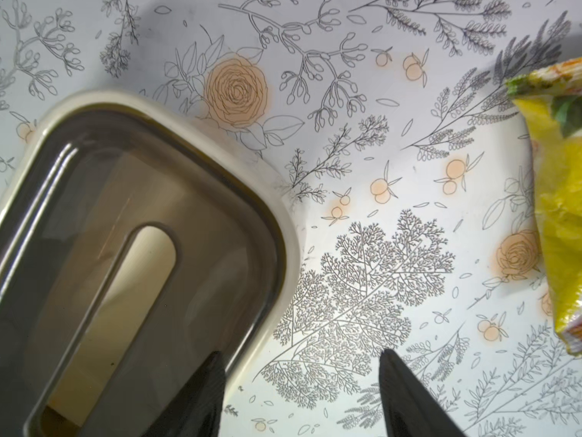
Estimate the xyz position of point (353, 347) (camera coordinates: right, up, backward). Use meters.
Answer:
(0.044, -0.084, -0.179)

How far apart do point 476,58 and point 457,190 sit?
7.3 centimetres

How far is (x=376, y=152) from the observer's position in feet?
0.525

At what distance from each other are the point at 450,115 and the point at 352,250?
97 millimetres

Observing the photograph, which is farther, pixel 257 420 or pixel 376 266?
pixel 257 420

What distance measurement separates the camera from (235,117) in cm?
16.4

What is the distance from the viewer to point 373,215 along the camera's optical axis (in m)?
0.166

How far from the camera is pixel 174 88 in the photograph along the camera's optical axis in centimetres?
16.4

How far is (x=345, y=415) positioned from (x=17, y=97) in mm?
299

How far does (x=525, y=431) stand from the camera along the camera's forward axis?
17.7cm

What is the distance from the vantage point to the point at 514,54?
0.146 metres

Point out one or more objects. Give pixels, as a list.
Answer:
- dark-brown lid (117, 264)

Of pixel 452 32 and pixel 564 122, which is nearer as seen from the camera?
pixel 564 122

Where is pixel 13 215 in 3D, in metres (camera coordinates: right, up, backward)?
(-0.113, 0.001, -0.109)

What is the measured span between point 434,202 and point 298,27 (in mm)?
130

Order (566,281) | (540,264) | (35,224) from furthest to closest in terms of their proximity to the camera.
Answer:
1. (540,264)
2. (566,281)
3. (35,224)

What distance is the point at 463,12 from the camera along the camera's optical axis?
0.146 meters

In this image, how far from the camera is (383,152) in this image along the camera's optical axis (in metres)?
0.160
